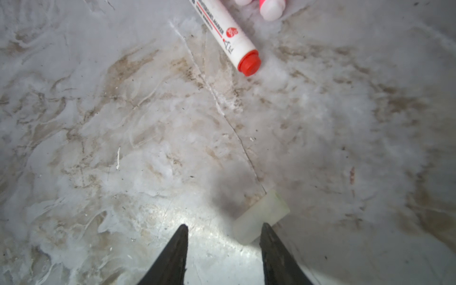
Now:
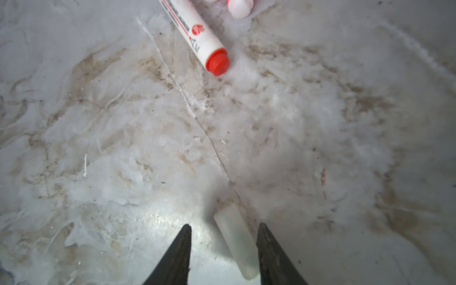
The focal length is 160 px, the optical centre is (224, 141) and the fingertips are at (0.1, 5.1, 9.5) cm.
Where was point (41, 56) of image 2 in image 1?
[79, 57]
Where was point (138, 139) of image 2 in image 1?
[168, 135]
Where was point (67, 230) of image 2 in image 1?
[100, 218]
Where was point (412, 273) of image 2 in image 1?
[445, 274]
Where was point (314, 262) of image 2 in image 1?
[341, 258]
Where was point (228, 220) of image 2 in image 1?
[254, 214]
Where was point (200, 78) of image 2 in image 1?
[229, 78]
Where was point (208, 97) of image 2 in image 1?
[237, 96]
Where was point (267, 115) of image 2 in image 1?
[296, 114]
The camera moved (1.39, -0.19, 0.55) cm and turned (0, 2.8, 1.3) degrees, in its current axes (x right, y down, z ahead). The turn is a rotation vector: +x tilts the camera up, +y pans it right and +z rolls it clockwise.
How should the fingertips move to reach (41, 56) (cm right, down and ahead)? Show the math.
Same point in image 1: (79, 57)
Lens distortion: small
With the camera's turn undone = (79, 57) rotated by (0, -2.8, -1.3) degrees = (62, 57)
Disparity in x = 62 - 41 = 21 px
Pixels from centre = 62 - 224 = -162 px
Depth = (focal length * move right - pixels from centre * move ahead) / disparity = (160 * 1.39 - (-162) * 0.55) / 21 = (222.4 - (-89.1)) / 21 = 311.5 / 21 = 14.8 cm
Right of the camera ≈ -17.0 cm
Down from the camera ≈ -7.4 cm
Offset = (right, down, depth) - fingertips = (-17.0, -7.4, 14.8) - (0.1, 5.1, 9.5) = (-17.1, -12.5, 5.3) cm
Between the fingers? no
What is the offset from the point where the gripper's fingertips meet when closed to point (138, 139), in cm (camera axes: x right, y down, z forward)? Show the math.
Same point in image 1: (168, 135)
Lens distortion: small
With the camera's turn undone = (168, 135) rotated by (0, -2.8, -1.3) degrees = (159, 136)
Disparity in x = 159 - 138 = 21 px
Pixels from centre = 159 - 224 = -65 px
Depth = (focal length * move right - pixels from centre * move ahead) / disparity = (160 * 1.39 - (-65) * 0.55) / 21 = (222.4 - (-35.75)) / 21 = 258.15 / 21 = 12.3 cm
Right of the camera = (x - centre x) * depth / focal length = (138 - 224) * 12.3 / 160 = -6.6 cm
Down from the camera = (y - centre y) * depth / focal length = (139 - 141) * 12.3 / 160 = -0.2 cm
Offset = (right, down, depth) - fingertips = (-6.6, -0.2, 12.3) - (0.1, 5.1, 9.5) = (-6.7, -5.3, 2.8) cm
Between the fingers? no
